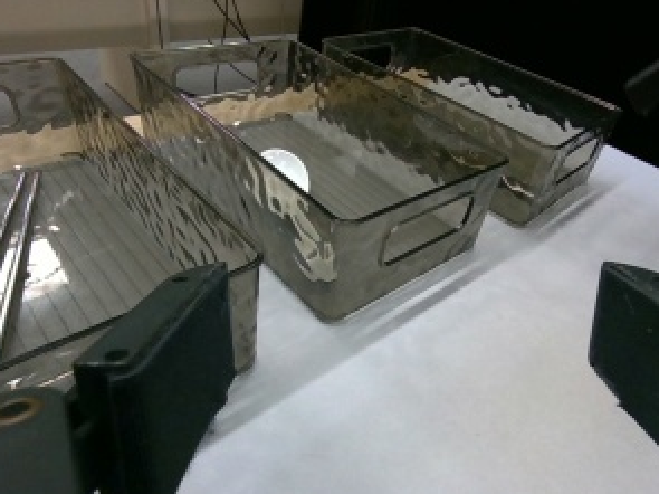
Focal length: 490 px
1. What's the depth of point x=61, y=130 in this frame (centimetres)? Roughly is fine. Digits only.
39
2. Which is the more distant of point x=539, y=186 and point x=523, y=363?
point x=539, y=186
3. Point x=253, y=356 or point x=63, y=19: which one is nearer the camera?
point x=253, y=356
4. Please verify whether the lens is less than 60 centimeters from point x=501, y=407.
yes
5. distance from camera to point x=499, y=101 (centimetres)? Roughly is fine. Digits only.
52
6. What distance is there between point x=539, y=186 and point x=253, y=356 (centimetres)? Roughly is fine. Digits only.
26
